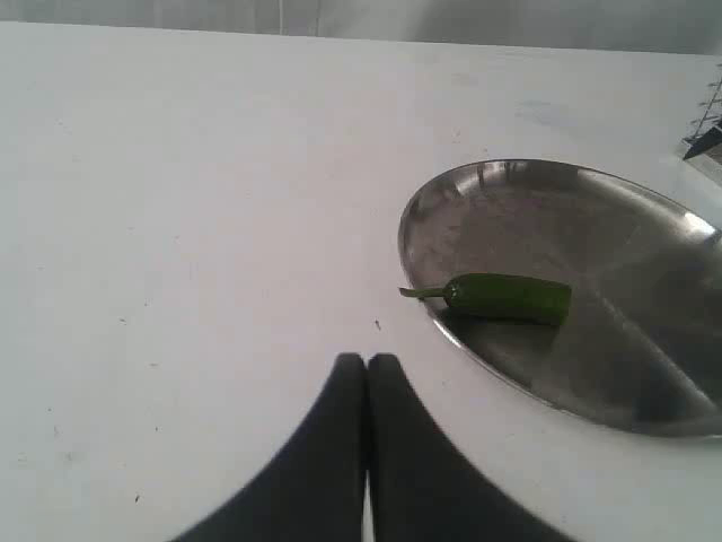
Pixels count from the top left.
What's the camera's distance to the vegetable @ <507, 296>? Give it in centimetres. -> About 32.4 centimetres from the camera.
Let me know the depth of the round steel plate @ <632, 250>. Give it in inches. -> I'd estimate 16.1 inches.
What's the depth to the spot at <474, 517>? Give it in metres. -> 0.063 metres.
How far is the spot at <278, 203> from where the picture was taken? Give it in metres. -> Close to 0.403 metres.
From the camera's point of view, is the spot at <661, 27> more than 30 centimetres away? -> Yes.
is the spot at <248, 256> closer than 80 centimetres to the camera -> Yes.
